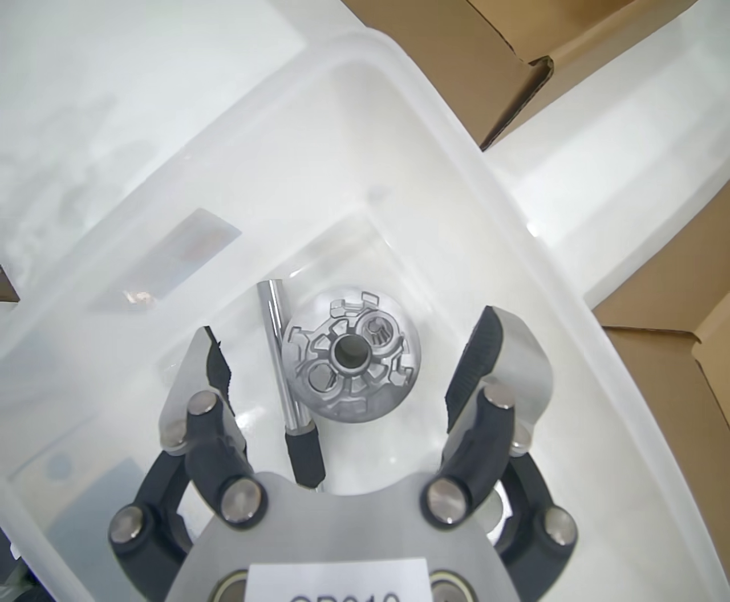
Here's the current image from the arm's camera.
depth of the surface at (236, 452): 71 mm
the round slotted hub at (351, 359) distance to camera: 104 mm
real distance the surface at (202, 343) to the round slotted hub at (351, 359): 58 mm
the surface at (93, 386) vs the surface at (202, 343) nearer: the surface at (202, 343)
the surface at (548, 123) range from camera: 163 mm
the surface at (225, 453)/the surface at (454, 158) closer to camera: the surface at (225, 453)
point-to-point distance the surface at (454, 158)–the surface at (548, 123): 66 mm
